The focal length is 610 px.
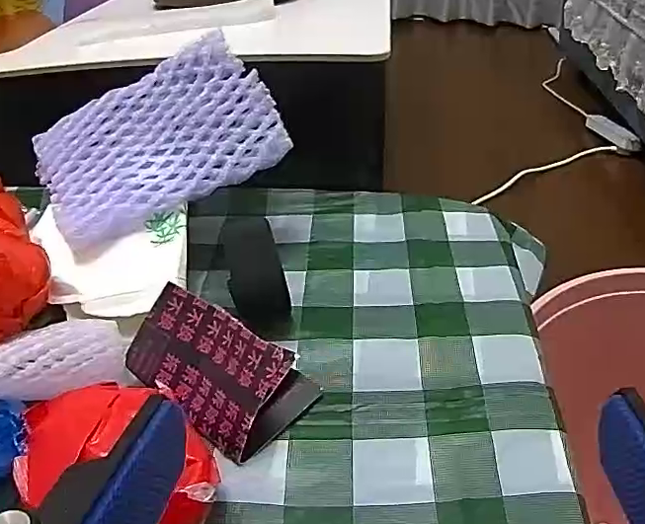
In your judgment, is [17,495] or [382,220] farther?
[382,220]

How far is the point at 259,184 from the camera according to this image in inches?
15.98

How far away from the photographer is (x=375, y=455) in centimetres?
23.6

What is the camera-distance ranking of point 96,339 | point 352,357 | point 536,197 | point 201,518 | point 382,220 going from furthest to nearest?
point 536,197 > point 382,220 > point 352,357 > point 96,339 > point 201,518

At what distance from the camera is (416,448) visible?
238 mm

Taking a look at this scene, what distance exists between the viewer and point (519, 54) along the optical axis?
5.771 ft

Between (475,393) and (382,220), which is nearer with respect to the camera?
(475,393)

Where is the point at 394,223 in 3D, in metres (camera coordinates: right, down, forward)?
(0.045, -0.024, 0.377)

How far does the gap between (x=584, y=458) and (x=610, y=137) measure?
93.5 centimetres

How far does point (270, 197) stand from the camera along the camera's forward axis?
40.2 cm

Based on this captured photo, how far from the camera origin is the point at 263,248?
288 mm

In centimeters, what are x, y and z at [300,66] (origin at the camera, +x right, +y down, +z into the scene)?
(-1.5, -11.9, 35.6)

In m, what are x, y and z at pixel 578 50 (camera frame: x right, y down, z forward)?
(0.681, -0.573, 1.463)

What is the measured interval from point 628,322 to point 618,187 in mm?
752

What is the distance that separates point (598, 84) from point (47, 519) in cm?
150.7

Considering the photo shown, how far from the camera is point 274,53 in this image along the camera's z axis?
0.356 m

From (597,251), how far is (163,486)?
902mm

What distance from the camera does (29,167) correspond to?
0.416 meters

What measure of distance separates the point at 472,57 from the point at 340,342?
1.640 m

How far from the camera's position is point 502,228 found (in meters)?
0.370

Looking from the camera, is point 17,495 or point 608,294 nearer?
point 17,495

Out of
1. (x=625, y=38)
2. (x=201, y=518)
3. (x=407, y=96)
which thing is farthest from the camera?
(x=407, y=96)

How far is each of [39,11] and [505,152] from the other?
95.4 centimetres
